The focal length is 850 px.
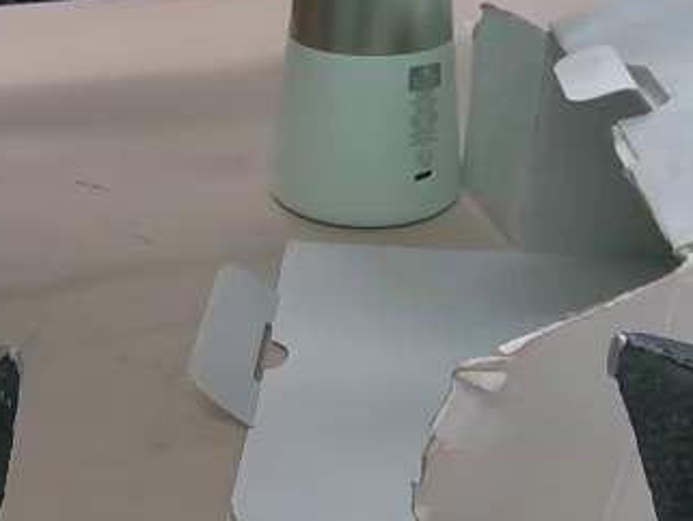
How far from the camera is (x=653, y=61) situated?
227 mm

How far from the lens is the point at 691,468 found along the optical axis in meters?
0.089

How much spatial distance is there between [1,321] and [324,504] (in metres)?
0.143

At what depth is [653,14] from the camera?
247 millimetres

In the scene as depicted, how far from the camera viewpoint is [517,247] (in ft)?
1.070

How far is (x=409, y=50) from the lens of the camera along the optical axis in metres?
0.305

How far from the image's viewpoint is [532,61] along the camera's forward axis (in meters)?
0.279

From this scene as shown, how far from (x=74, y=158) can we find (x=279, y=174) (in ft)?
0.386

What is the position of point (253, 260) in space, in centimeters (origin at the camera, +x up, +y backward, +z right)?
(-0.1, -33.2, -3.8)

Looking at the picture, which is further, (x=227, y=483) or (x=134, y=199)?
(x=134, y=199)

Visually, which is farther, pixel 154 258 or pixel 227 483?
pixel 154 258

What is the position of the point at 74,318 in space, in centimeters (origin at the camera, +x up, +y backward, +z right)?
(-2.1, -29.1, -9.8)

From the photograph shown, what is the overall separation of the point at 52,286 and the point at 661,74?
0.707 ft

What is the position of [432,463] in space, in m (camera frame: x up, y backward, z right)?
(-0.034, -0.141, 0.014)

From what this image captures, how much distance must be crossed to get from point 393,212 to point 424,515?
0.193 metres

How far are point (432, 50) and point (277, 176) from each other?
0.083 meters

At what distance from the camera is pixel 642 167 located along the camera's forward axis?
189 millimetres

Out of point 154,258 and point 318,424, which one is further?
point 154,258

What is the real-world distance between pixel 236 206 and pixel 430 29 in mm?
116

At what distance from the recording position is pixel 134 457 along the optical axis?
234 mm

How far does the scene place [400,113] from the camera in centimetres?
31.3
